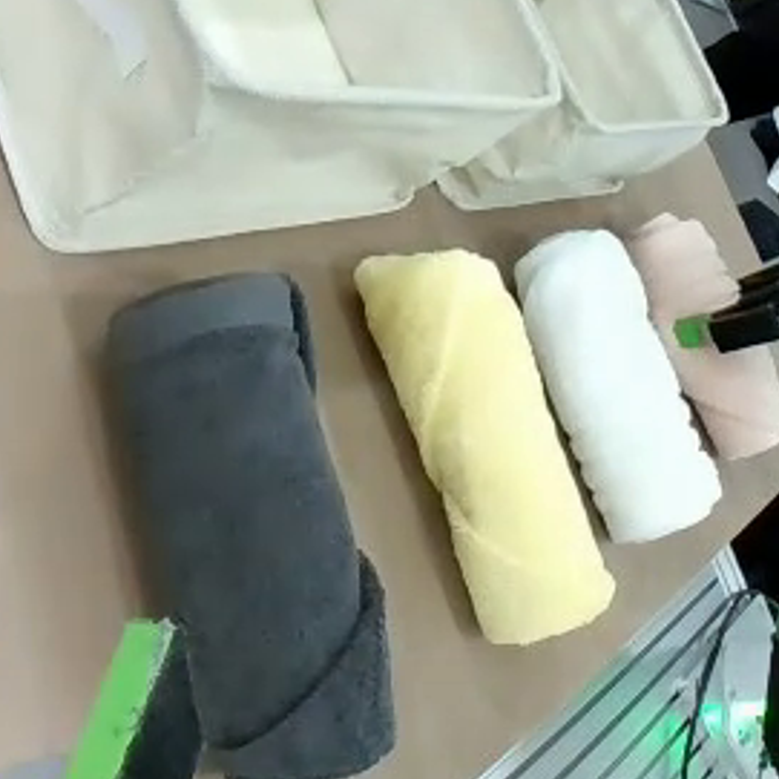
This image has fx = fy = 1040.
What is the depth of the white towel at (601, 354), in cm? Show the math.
True span ≈ 20.8 cm
Opposite edges: (554, 236), (672, 533)
Span in the image = √((672 − 554)² + (533 − 236)²) = 320 px
Distance from the camera = focal length × true span ÷ span in the image = 1040 × 20.8 ÷ 320 = 67.6 cm
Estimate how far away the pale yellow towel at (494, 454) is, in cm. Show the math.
True span ≈ 20.9 cm
Opposite edges: (421, 257), (560, 629)
Span in the image = √((560 − 421)² + (629 − 257)²) = 397 px
Distance from the camera = focal length × true span ÷ span in the image = 1040 × 20.9 ÷ 397 = 54.8 cm
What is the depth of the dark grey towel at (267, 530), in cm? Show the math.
True span ≈ 8.4 cm
Opposite edges: (145, 564), (345, 509)
Span in the image = √((345 − 145)² + (564 − 509)²) = 207 px
Distance from the camera = focal length × true span ÷ span in the image = 1040 × 8.4 ÷ 207 = 42.2 cm
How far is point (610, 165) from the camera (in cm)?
77.9
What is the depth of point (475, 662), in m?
0.553
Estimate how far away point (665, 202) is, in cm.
99.5
